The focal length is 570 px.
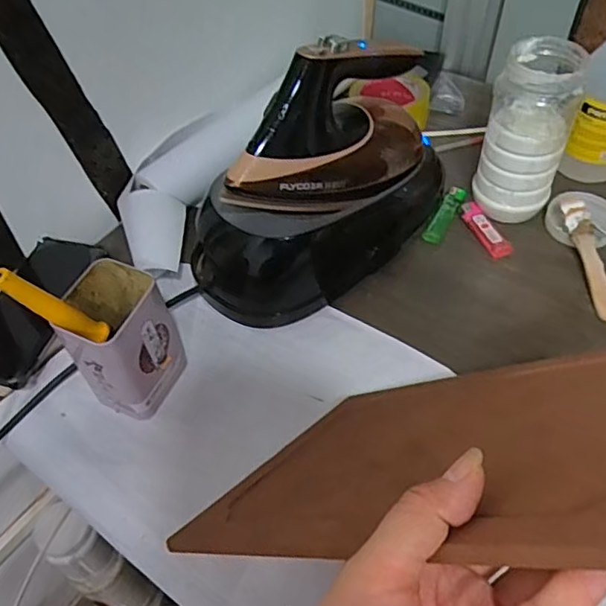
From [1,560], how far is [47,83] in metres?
0.594

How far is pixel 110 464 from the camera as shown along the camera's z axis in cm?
45.9

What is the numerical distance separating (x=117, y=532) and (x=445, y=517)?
310 mm

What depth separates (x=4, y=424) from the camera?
0.495m

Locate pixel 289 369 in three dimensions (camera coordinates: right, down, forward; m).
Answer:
(-0.012, 0.059, 0.511)

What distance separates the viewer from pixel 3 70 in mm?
481

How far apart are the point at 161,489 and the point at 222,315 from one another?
17.7 cm

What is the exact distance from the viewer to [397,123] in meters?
0.592

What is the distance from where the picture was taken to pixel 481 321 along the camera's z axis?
544mm

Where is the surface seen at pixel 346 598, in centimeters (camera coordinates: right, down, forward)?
(1.4, 9.3, 18.0)

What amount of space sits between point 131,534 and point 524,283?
1.373 ft

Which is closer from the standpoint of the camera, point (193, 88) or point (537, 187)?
point (537, 187)

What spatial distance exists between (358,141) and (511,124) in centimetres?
14.4

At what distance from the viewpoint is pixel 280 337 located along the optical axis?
0.535 metres

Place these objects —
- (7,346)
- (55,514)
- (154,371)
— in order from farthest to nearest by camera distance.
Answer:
(55,514), (7,346), (154,371)

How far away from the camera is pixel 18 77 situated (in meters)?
0.497

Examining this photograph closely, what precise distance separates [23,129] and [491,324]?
46.8cm

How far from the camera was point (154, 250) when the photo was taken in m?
0.571

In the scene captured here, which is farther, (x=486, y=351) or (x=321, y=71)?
(x=486, y=351)

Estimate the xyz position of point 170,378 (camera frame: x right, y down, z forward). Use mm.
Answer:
(-114, 65, 495)

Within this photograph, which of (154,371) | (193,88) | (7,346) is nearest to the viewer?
(154,371)

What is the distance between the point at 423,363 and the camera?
0.503 meters

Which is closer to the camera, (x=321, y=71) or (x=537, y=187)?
(x=321, y=71)
